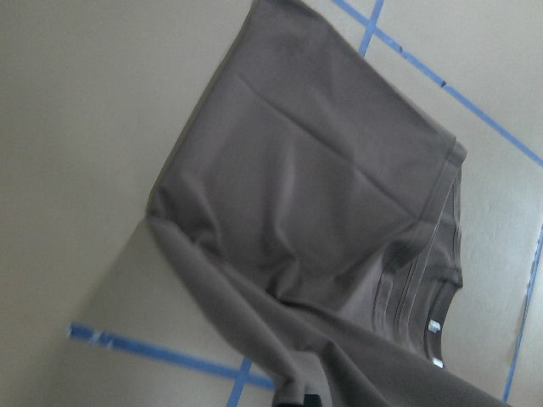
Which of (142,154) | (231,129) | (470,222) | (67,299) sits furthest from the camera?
(470,222)

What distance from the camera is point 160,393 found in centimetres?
33.9

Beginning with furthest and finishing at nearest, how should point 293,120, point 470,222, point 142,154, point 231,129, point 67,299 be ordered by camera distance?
1. point 470,222
2. point 293,120
3. point 231,129
4. point 142,154
5. point 67,299

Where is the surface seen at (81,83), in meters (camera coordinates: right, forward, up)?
(-0.155, 0.320, 0.100)

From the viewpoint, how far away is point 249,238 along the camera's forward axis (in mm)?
379

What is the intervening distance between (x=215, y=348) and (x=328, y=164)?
0.22 meters

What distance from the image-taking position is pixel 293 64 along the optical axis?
405mm

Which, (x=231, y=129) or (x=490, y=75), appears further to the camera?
(x=490, y=75)

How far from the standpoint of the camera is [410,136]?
0.47 m

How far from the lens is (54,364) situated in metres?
0.31

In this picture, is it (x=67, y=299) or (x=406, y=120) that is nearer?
(x=67, y=299)

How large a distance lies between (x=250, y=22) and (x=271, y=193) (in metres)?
0.17

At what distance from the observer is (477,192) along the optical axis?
525 mm

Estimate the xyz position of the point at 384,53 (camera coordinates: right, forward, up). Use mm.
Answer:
(132, 461, 178)

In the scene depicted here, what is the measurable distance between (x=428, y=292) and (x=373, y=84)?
25.7 cm

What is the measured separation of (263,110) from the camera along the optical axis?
389 mm

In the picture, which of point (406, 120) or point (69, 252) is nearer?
point (69, 252)

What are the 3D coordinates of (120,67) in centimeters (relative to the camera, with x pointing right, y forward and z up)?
(-12.8, 33.4, 11.7)

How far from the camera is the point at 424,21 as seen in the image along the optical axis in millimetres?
492

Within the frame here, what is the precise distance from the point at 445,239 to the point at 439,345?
131 millimetres

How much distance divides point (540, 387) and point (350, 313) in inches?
14.68

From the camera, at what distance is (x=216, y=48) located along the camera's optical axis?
37.2 centimetres

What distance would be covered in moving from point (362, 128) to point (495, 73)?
10.06 inches
